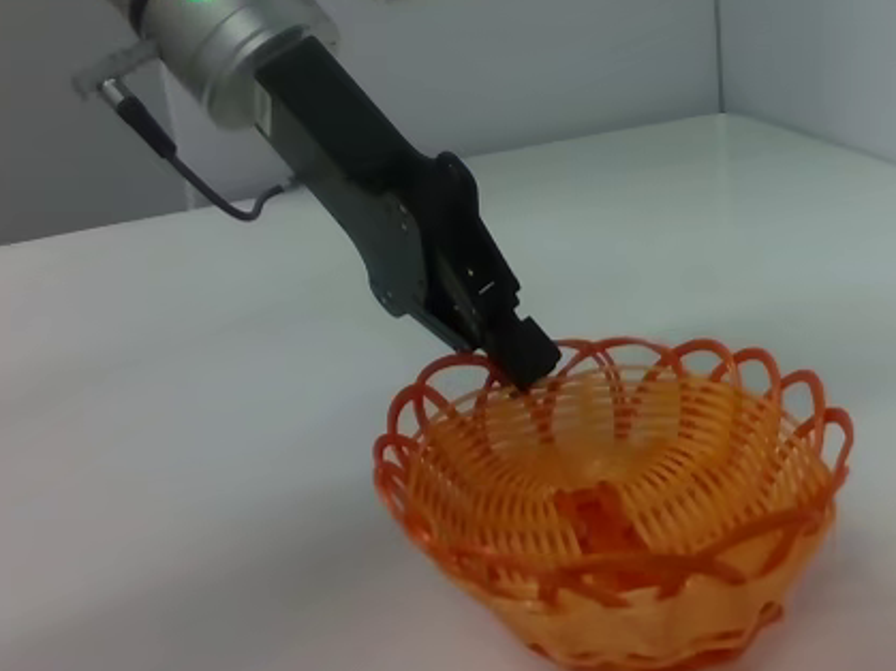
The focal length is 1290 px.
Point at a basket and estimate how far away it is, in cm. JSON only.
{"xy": [636, 509], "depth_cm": 40.1}
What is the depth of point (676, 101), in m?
0.953
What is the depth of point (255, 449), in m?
0.491
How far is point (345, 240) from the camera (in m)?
0.736
